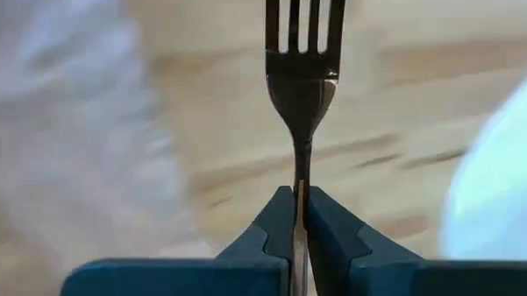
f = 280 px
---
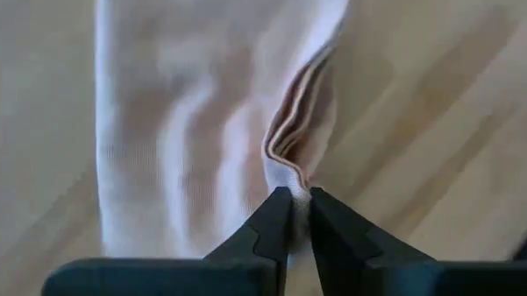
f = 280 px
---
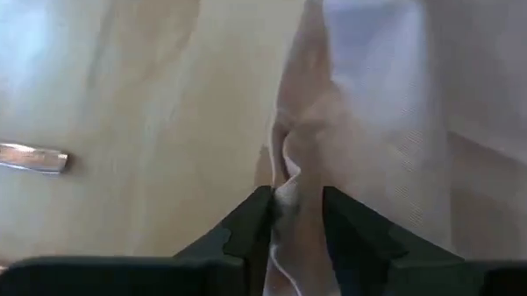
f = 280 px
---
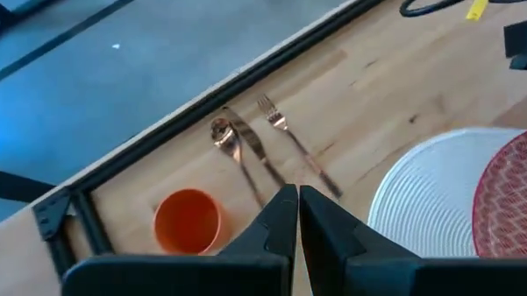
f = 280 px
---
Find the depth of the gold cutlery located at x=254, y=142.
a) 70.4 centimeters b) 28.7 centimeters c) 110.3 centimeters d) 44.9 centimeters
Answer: d) 44.9 centimeters
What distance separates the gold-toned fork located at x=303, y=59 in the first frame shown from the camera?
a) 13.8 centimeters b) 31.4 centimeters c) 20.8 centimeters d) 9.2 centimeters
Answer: d) 9.2 centimeters
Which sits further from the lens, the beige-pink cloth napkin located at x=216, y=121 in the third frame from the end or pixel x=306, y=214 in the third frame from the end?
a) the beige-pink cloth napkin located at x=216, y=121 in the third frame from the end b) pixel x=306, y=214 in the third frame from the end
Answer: a) the beige-pink cloth napkin located at x=216, y=121 in the third frame from the end
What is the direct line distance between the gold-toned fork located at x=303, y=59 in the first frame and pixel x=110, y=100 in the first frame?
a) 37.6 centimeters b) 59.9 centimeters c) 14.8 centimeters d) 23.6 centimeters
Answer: c) 14.8 centimeters
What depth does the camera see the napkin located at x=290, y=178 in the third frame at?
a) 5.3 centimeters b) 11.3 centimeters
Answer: b) 11.3 centimeters
